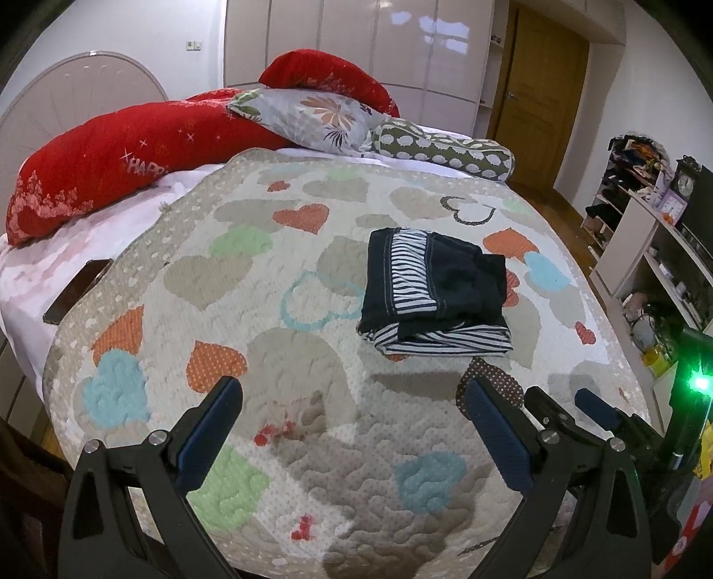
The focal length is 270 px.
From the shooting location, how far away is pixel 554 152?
2.063m

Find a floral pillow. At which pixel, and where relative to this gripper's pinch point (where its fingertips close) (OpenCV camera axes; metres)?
(311,118), offset (-0.114, -0.524, 0.489)

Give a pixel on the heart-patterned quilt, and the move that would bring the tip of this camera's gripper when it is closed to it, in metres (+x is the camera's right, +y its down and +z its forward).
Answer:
[276, 285], offset (-0.089, -0.051, 0.181)

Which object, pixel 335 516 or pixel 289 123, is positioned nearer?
pixel 335 516

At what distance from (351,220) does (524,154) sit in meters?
2.896

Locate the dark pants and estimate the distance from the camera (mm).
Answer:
[434, 292], 243 mm

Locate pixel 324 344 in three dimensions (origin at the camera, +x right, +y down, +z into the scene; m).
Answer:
(-0.028, 0.043, 0.259)

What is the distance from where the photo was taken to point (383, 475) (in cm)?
17.8

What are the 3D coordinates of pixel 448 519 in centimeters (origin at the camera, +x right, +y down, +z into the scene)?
(7.3, 17.0, 15.1)

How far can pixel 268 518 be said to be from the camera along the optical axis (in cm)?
14.9

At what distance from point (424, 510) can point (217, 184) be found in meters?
0.633

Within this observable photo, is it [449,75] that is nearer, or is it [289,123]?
[289,123]

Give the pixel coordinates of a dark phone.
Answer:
(77, 292)

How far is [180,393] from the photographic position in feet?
0.661

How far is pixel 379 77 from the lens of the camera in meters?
1.566

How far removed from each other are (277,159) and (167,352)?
56.5 centimetres

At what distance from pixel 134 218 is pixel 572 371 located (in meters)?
0.804

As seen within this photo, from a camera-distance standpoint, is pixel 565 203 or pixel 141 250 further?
pixel 565 203

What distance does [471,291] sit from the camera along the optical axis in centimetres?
24.1

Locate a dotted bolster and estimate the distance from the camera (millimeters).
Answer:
(445, 148), 653 millimeters

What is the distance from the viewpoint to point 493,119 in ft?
6.691

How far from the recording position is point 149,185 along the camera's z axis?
54.8 cm
